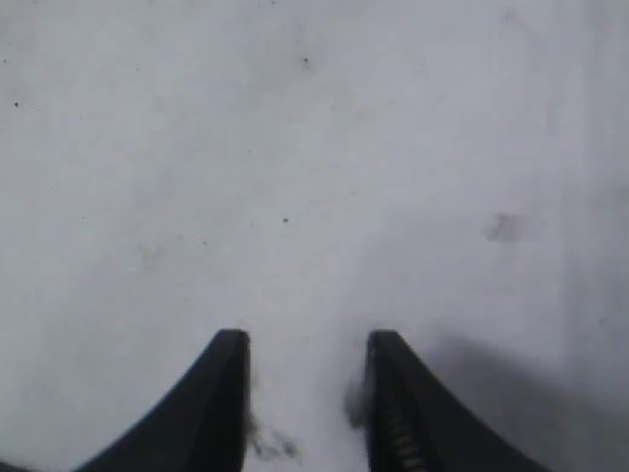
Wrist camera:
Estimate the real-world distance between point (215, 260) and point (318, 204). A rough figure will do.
4 centimetres
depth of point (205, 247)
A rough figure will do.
18 centimetres
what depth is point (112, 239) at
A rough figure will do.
19 centimetres
